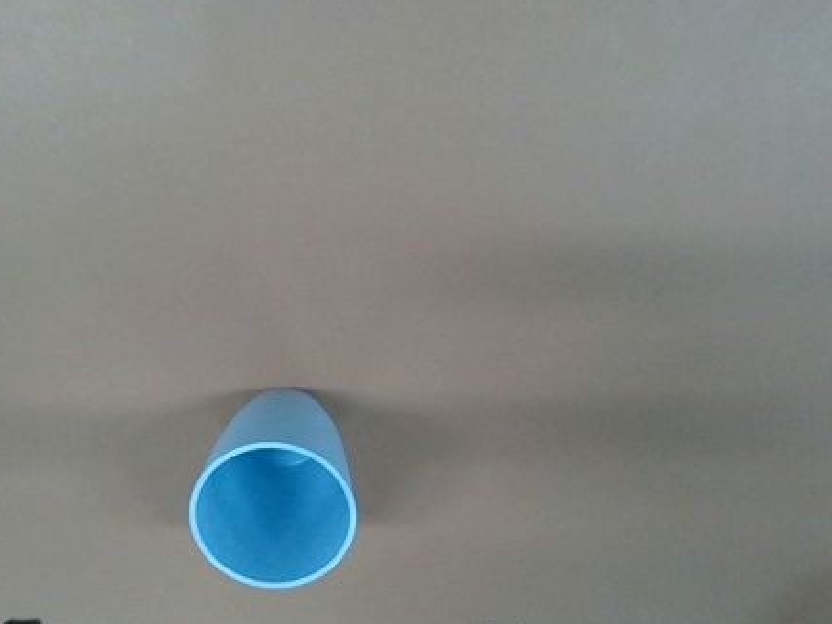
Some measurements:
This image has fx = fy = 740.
1. How wide must the gripper open to fit around the blue cup near (x=270, y=506)? [centimetres] Just the number.
7.8
